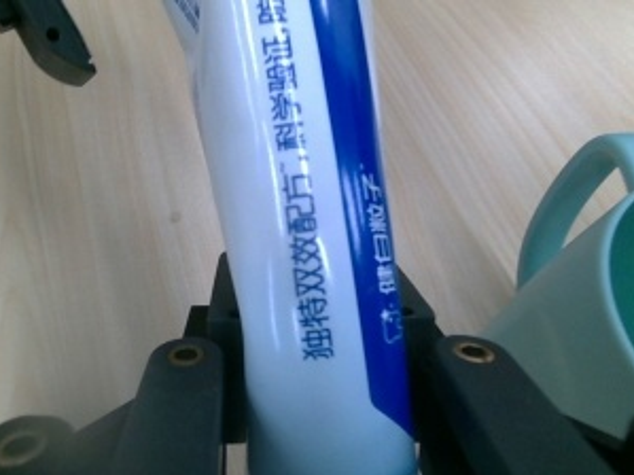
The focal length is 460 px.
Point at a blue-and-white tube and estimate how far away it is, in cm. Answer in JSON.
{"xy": [280, 66], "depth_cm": 6.6}
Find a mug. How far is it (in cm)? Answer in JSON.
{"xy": [603, 323], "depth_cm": 10.7}
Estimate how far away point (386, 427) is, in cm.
7.0
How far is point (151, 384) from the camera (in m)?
0.066
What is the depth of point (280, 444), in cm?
7.2
